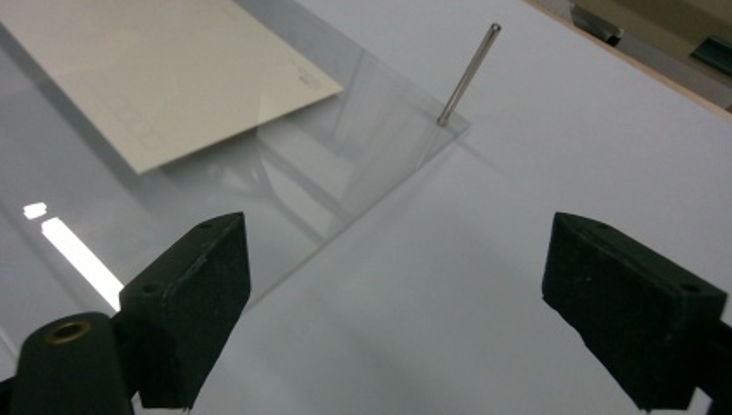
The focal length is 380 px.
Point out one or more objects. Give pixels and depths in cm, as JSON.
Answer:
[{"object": "pin", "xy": [466, 73], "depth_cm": 21.8}, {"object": "card", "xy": [163, 71], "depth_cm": 22.0}]

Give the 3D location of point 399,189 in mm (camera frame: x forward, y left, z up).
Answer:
(209, -19, 10)

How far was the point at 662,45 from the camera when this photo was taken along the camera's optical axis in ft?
3.712

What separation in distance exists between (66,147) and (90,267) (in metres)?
0.068

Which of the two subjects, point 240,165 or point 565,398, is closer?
point 565,398

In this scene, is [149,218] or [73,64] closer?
[149,218]

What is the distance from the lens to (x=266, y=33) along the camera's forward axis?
0.264m

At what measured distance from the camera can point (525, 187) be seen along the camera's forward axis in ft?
0.765

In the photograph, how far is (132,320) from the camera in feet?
0.204

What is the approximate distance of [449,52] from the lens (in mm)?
303

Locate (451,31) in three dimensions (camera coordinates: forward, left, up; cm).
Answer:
(32.3, -7.4, 15.1)

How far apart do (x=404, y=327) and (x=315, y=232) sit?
6.1 cm

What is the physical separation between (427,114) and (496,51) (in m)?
0.125

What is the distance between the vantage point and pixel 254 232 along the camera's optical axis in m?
0.175

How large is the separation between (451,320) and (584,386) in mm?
66

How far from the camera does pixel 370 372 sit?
0.152 metres

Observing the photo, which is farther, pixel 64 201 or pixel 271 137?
pixel 271 137

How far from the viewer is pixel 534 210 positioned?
22.3 cm
